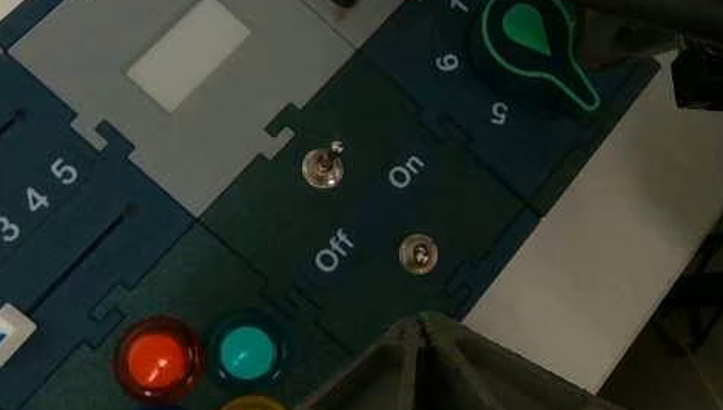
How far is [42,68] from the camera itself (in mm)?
268

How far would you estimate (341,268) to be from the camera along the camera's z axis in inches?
10.86

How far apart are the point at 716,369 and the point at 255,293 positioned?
1.468 ft

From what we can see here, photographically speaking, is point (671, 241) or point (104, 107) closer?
point (104, 107)

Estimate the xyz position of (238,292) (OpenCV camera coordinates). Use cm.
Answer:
(-4.9, 3.5, 26.7)

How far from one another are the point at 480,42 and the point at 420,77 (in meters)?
0.030

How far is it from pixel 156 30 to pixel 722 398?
49.1 centimetres

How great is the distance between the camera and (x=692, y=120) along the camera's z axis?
1.361 ft

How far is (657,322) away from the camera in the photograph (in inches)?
25.86

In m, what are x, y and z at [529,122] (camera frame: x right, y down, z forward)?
(0.076, -0.037, 0.300)

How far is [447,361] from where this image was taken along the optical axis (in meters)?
0.110

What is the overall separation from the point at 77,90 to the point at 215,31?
6.0 centimetres

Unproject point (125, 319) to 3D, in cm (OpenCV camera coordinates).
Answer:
(-9.1, 4.4, 25.8)

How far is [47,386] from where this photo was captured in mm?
249

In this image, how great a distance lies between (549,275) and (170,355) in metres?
0.224

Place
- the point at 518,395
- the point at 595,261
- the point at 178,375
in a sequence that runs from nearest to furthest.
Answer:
the point at 518,395
the point at 178,375
the point at 595,261

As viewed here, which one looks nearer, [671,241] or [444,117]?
[444,117]

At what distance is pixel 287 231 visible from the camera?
0.900 ft

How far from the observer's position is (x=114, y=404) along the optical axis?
25.2 cm

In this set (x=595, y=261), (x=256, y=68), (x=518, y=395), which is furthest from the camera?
(x=595, y=261)

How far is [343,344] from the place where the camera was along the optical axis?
0.890 ft

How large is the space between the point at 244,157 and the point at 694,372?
0.465m
